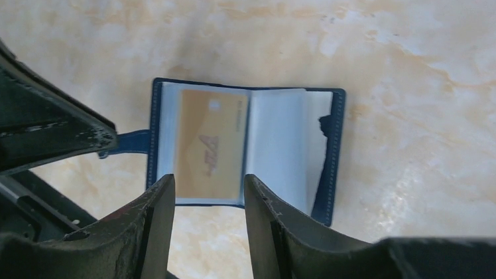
For someone facing the lens head-on, which arm, right or left, could reach the card holder seen at (141, 141) without crossing their body?
Answer:
right
Which half of the frame is the better place to drop a tool that must not touch the part of the card holder seen at (141, 141), right or left?
Answer:
right
